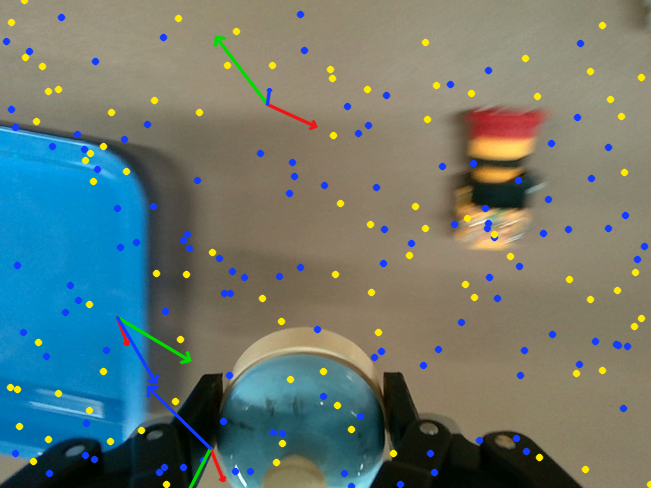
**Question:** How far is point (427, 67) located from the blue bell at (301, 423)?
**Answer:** 7.8 in or so.

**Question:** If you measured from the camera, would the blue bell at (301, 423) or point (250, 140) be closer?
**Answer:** The blue bell at (301, 423) is nearer.

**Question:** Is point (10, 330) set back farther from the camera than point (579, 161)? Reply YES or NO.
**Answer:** YES.

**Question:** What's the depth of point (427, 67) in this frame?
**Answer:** 8.8 in or so.

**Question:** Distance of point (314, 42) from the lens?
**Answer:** Close to 8.8 in.

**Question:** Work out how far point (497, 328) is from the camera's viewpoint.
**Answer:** 10.8 in.

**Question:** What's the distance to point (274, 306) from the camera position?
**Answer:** Its depth is about 11.1 in.

